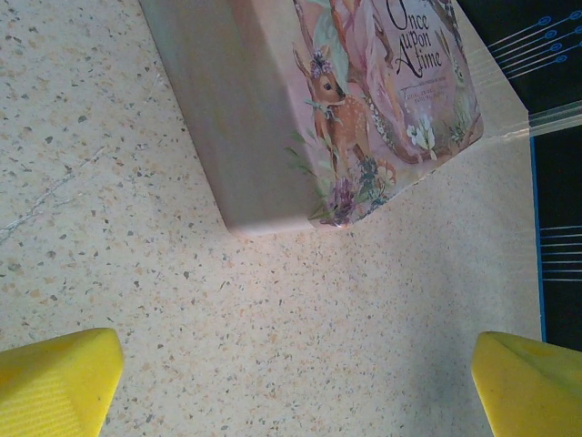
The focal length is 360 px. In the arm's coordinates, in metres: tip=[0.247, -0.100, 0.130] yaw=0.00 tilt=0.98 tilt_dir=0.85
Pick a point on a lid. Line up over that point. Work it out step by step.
Lid: pixel (364, 91)
Where the gripper would land: (130, 318)
Error right in the image ≈ 0.082 m
Error up in the image ≈ 0.122 m
Image right, in the arm's axes = (cos(yaw), sin(yaw)) = (cos(0.00), sin(0.00)) = (1.000, 0.000)
Image up, in the arm's axes = (-sin(yaw), cos(yaw)) = (0.000, 1.000)
Move = error right × image right + error up × image up = 0.082 × (1.000, 0.000) + 0.122 × (0.000, 1.000) = (0.082, 0.122) m
Goal = tip + move = (0.247, -0.100) + (0.082, 0.122) = (0.329, 0.022) m
Distance to move = √(0.082² + 0.122²) = 0.147 m
Lined up before moving (within 0.02 m)? 0.147 ≥ 0.02, so no
